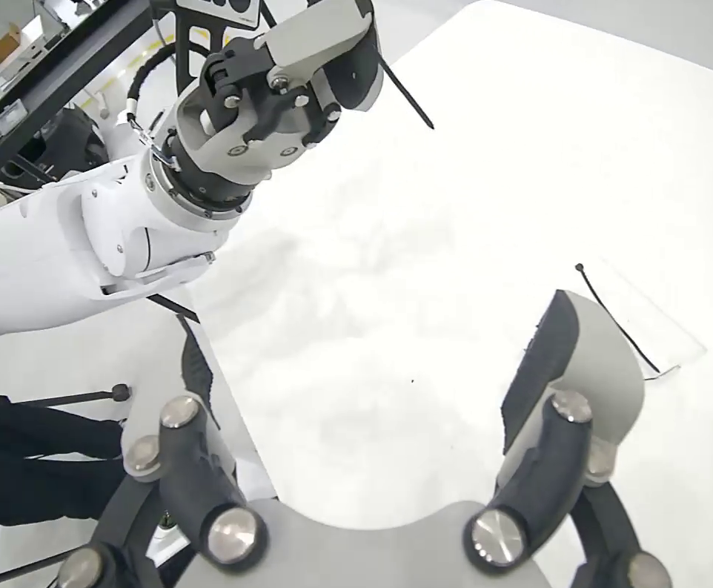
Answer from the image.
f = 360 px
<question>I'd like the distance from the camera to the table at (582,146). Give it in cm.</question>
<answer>Roughly 34.1 cm.</answer>
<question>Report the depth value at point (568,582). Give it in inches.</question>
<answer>The camera is 8.6 in from point (568,582).</answer>
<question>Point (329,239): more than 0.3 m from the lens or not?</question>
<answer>Yes</answer>
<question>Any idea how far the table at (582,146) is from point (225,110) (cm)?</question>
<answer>Just about 34.1 cm.</answer>
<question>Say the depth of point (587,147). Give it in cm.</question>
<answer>33.9 cm.</answer>
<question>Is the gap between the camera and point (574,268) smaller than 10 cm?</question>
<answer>No</answer>
